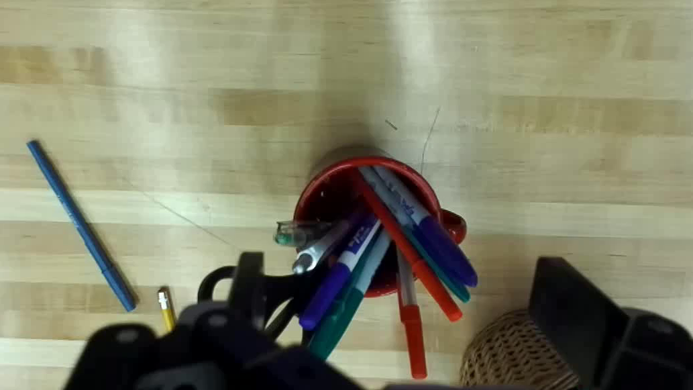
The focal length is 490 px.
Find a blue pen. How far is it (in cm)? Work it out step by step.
Location: (81, 227)
Opposite edges: (29, 141), (134, 309)
Apparent size = √((134 - 29)² + (309 - 141)²) = 198 px
Physical size ≈ 15.0 cm
Distance = focal length × physical size / apparent size = 490 × 15.0 / 198 = 37.1 cm
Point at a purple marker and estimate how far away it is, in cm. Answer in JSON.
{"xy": [331, 290], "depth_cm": 28.0}
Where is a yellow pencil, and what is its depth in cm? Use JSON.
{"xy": [167, 311], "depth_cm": 40.0}
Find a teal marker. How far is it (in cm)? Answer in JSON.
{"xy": [343, 321], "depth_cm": 29.0}
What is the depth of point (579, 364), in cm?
13.3
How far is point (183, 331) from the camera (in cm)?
11.6
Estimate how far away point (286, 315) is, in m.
0.27
